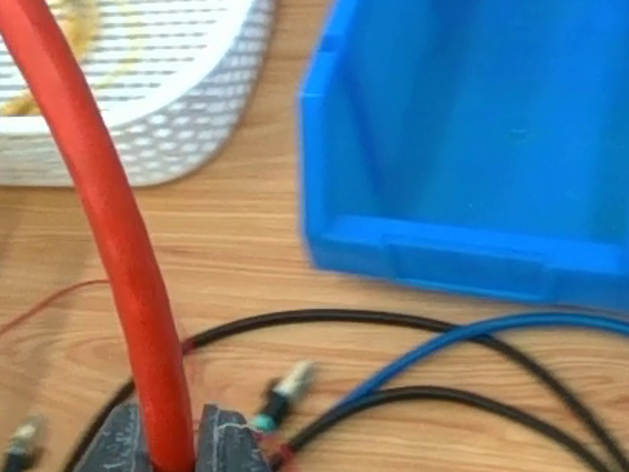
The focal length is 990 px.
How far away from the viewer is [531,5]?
1.965 ft

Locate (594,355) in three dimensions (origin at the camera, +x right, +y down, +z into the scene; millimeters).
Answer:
(124, 55, 468)

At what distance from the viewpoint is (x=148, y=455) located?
11.4 centimetres

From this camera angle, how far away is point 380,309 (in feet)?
1.647

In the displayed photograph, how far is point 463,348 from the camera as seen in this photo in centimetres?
48.1

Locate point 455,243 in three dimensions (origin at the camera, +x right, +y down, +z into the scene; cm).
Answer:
(6.0, 0.4, 45.2)

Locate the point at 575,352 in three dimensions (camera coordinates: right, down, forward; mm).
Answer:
(117, 54, 470)

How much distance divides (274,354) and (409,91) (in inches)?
6.74

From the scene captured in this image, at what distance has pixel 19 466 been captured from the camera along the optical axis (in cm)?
47.8

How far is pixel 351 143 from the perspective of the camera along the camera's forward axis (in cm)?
48.8

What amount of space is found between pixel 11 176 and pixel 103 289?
9.9cm

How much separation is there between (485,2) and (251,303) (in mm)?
232

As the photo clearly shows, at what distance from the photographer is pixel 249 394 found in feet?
1.601

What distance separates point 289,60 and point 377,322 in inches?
7.76

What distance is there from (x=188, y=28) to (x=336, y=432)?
303mm

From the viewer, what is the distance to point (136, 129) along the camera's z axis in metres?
0.515

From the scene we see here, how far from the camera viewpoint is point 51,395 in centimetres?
50.9

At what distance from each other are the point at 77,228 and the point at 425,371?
0.733 ft
